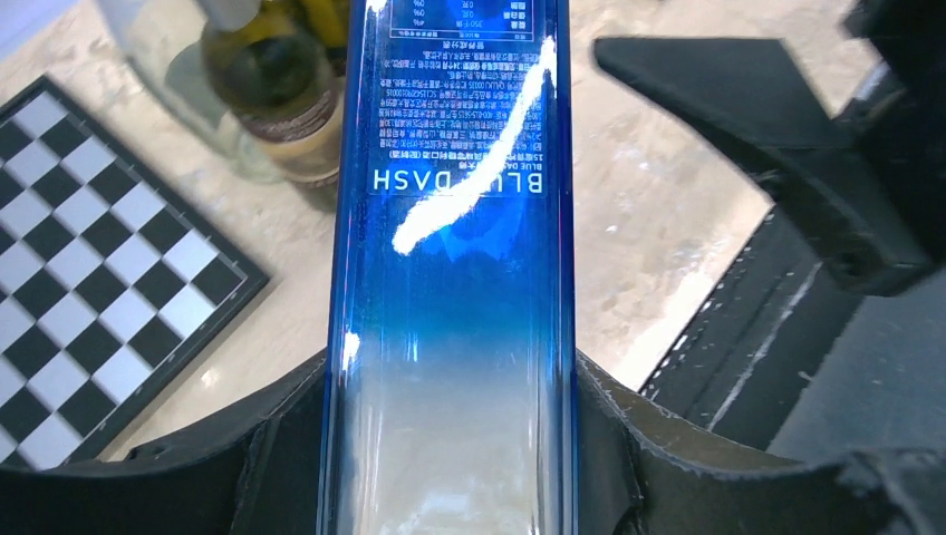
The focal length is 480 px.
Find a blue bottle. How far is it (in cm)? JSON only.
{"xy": [447, 435], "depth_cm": 10.6}
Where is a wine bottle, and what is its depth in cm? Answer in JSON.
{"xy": [267, 67], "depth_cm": 27.5}
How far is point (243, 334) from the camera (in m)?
0.43
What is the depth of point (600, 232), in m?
0.46
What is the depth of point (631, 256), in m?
0.46
